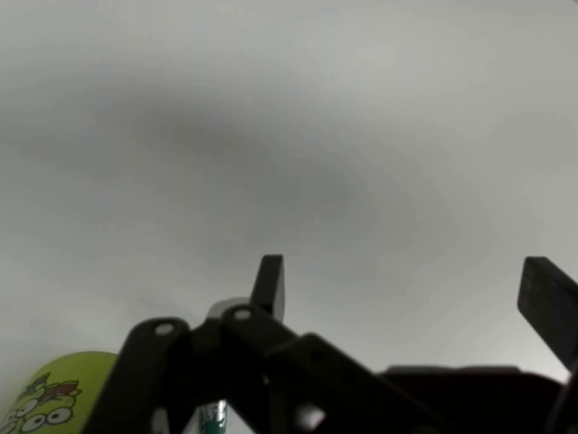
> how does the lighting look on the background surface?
dim and uneven, with soft grey shadows
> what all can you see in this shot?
a black gripper, a yellow-green object with cartoon faces on it, and a partly hidden white and teal item, all against a plain pale grey surface.
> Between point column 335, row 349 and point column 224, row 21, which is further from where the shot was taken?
The more distant is point column 224, row 21.
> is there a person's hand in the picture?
no, there isn't
